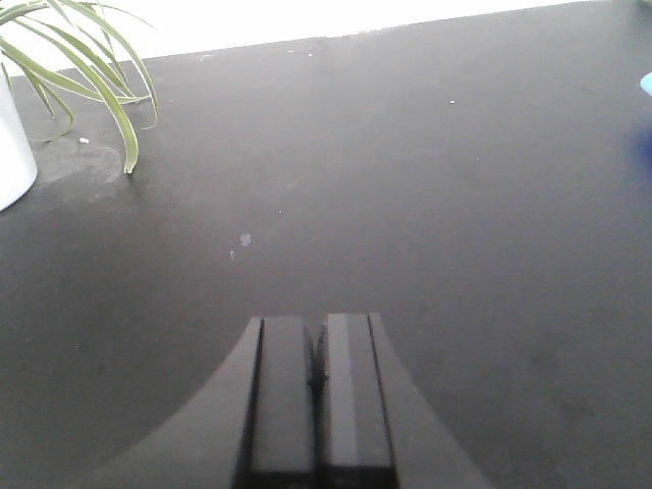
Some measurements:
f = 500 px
> Please tell me the depth of the point at 108,394 as seen from the camera. No need to be exact.
28 centimetres
> I want to know how far the point at 197,186 is from the camera. No need to be exact.
45 centimetres
> Of the point at 578,62 and the point at 19,183, which has the smaller depth?
the point at 19,183
> How far back from the lens is the point at 359,265? No need to be exact.
34 centimetres
> Which of these is closer to the viewer: the point at 324,29 or the point at 229,358?
the point at 229,358
> Measure how far the point at 359,265 and the point at 578,62 are from each other. No need to be exact.
39 centimetres
